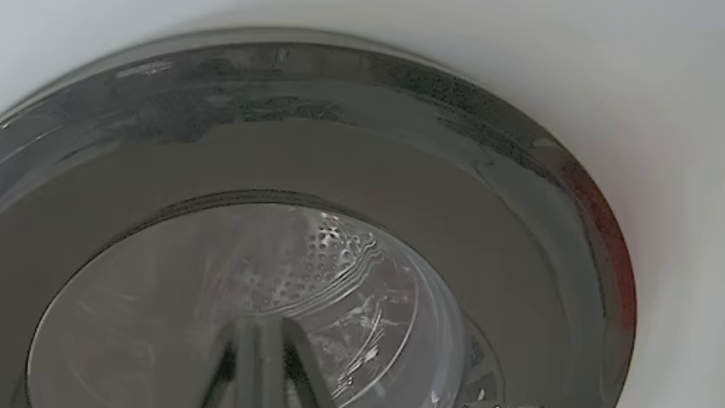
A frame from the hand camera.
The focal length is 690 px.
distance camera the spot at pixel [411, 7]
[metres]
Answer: about 0.342 metres
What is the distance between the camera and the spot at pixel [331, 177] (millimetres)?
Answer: about 351 millimetres
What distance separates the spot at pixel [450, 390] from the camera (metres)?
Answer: about 0.488 metres
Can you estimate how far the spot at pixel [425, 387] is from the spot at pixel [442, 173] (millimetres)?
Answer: about 204 millimetres
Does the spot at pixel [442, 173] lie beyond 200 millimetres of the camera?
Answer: yes
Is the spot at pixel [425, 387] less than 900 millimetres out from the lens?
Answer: yes
